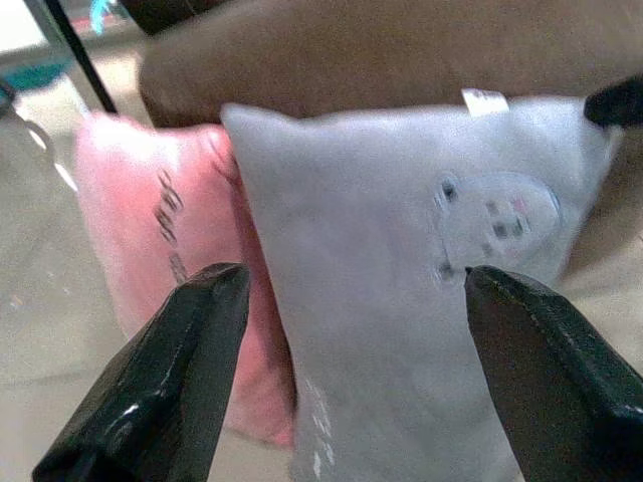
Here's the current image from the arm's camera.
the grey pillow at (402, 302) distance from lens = 280 mm
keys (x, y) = no keys in view
